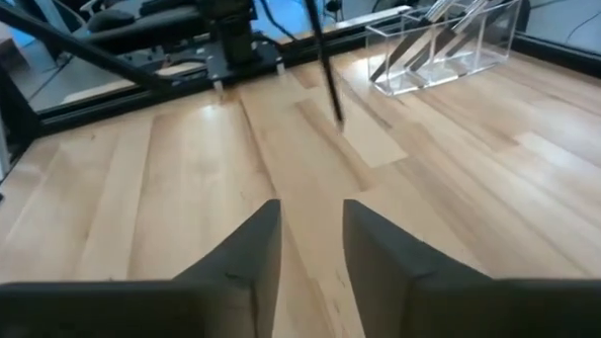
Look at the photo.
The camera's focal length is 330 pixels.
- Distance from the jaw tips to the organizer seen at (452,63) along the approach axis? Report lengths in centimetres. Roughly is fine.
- The remaining forward travel before the fingers are even with the organizer seen at (452,63) is 34 cm.
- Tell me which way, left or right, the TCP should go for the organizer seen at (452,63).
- To line up with the organizer seen at (452,63), the gripper must shift right.
